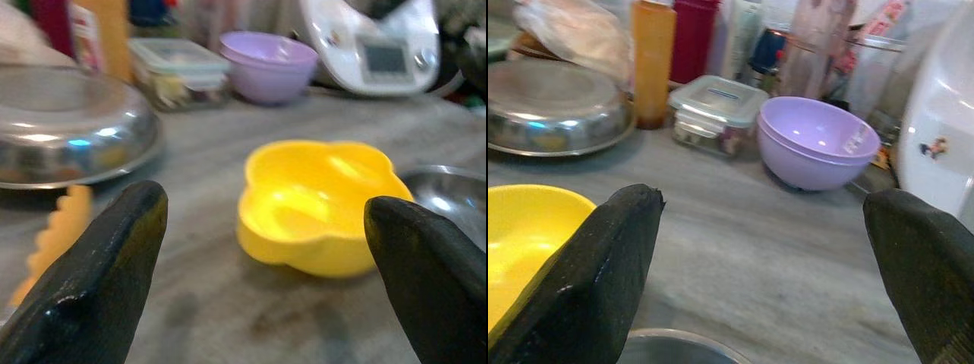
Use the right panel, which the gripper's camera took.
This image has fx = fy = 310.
Operator: Tell me how wide the purple bowl at pixel (817, 142) is. I need it in metres.
Robot: I'd estimate 0.129 meters.
Operator: the depth at the purple bowl at pixel (817, 142)? I need it in metres.
Robot: The camera is 0.412 meters from the purple bowl at pixel (817, 142).
